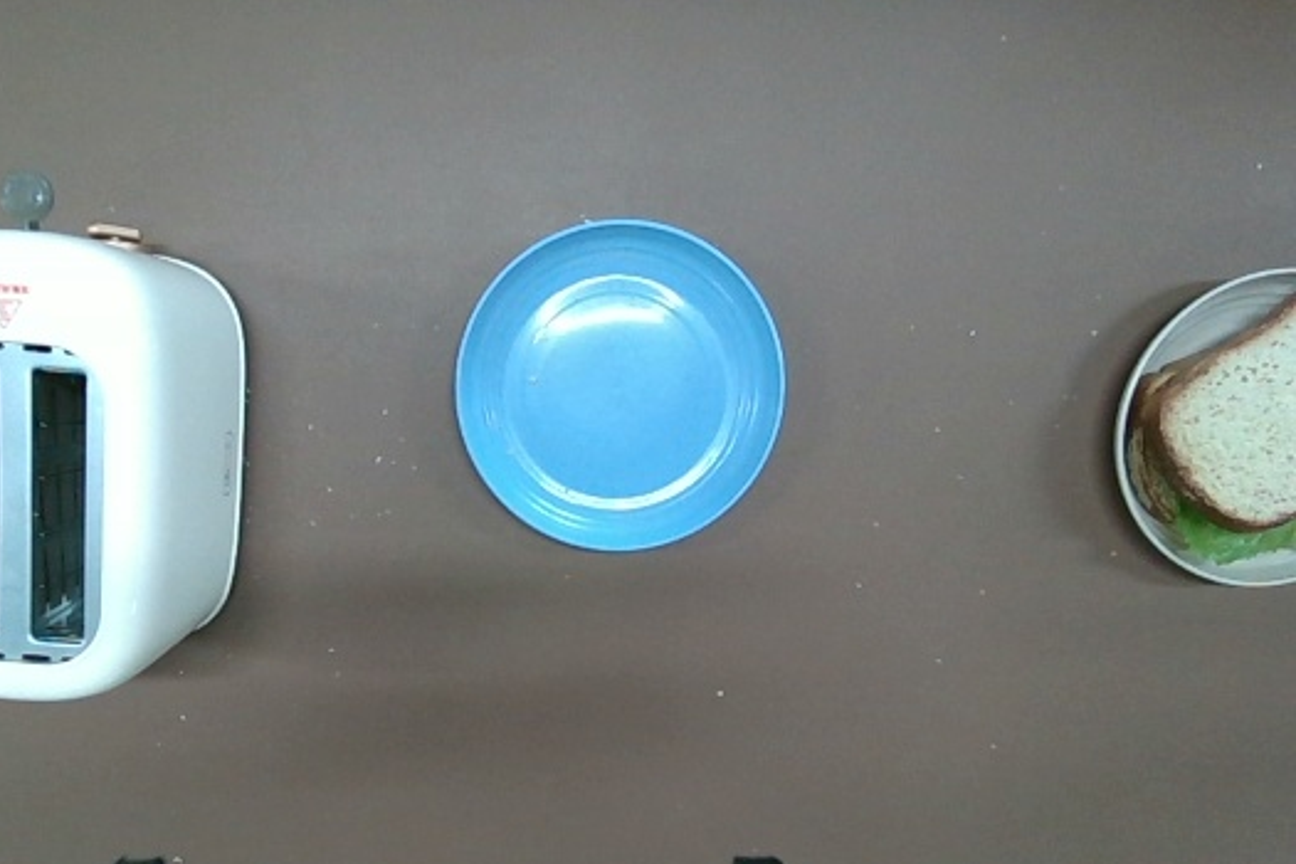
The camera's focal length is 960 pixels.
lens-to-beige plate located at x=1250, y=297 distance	58.9 cm
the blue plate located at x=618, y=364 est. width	19.6 cm
